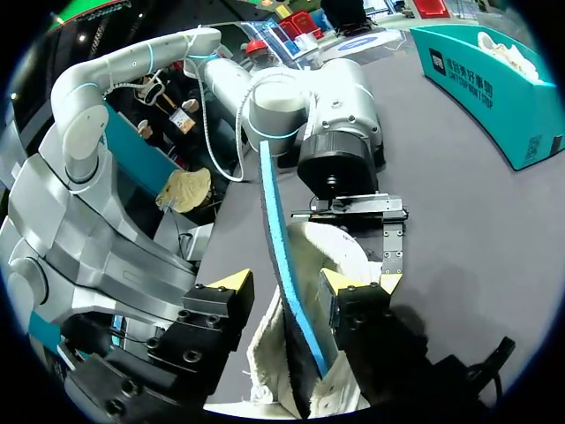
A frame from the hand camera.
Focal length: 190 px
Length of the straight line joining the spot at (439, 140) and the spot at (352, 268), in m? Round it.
0.25 metres
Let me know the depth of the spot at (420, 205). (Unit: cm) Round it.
19 centimetres
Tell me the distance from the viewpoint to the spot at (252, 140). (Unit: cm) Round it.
35 centimetres
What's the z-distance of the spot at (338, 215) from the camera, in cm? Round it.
20 centimetres
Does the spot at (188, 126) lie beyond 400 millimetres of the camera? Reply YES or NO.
YES
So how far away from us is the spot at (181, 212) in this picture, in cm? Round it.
163 centimetres
